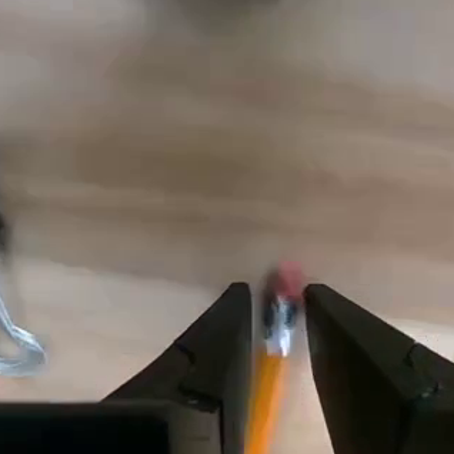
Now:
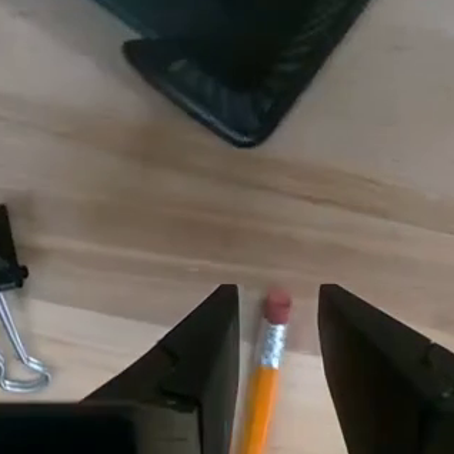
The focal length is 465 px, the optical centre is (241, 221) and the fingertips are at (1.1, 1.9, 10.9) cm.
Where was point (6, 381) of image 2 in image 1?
out of view
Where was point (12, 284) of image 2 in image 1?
out of view
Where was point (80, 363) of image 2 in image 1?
[77, 332]
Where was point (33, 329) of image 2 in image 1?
[20, 293]
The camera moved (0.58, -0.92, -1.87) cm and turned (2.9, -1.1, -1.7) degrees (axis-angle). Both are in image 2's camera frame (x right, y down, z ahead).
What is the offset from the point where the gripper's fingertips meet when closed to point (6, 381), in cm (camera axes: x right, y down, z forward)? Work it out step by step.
Same point in image 1: out of view, so can't triangulate
Depth by eye: about 13.5 cm
Right of the camera = (x - centre x) * depth / focal length = (6 - 241) * 13.5 / 465 = -6.8 cm
Down from the camera = (y - centre y) * depth / focal length = (381 - 221) * 13.5 / 465 = 4.6 cm
From the fingertips = (right, down, depth) - fingertips = (-6.8, 4.6, 13.5) - (1.1, 1.9, 10.9) = (-7.9, 2.7, 2.6) cm
Would the fingertips close on that exact spot? no
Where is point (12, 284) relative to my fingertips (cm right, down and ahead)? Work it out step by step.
Same point in image 1: out of view, so can't triangulate
Depth by eye: about 11.5 cm
Right of the camera = (x - centre x) * depth / focal length = (12 - 241) * 11.5 / 465 = -5.7 cm
Down from the camera = (y - centre y) * depth / focal length = (284 - 221) * 11.5 / 465 = 1.6 cm
From the fingertips = (right, down, depth) - fingertips = (-5.7, 1.6, 11.5) - (1.1, 1.9, 10.9) = (-6.8, -0.3, 0.6) cm
Would the fingertips close on that exact spot? no
